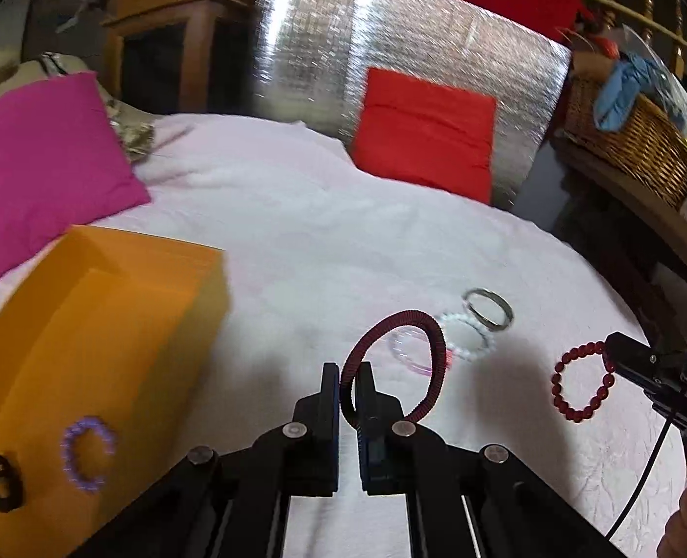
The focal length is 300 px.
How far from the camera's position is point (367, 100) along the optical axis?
761 millimetres

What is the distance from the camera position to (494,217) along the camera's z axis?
59.3cm

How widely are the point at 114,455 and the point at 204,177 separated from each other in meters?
0.50

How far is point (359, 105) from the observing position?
2.758 ft

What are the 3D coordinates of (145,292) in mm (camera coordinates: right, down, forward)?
(-192, 11, 246)

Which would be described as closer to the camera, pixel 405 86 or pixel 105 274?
pixel 105 274

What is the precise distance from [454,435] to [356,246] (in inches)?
9.89

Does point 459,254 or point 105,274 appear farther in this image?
point 459,254

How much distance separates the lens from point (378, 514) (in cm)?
14.7

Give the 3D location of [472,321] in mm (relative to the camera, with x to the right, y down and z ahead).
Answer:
(138, 44, 299)

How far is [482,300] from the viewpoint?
0.33m

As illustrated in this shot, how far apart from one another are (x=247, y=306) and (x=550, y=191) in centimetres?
113.4

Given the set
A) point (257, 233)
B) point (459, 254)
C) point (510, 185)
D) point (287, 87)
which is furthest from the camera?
point (510, 185)

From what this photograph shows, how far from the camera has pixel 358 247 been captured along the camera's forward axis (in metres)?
0.37

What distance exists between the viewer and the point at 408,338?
269mm

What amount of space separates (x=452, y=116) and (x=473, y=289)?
2.060 ft

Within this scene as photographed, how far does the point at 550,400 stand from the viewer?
23.2 cm

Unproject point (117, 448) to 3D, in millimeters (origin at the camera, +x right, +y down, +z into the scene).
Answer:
(-112, 82, 98)

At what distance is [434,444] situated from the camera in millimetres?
66

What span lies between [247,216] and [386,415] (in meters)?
0.38

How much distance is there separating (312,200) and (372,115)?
1.443 ft

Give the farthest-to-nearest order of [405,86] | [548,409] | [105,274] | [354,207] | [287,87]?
1. [287,87]
2. [405,86]
3. [354,207]
4. [105,274]
5. [548,409]

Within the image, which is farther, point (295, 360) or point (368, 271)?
point (368, 271)
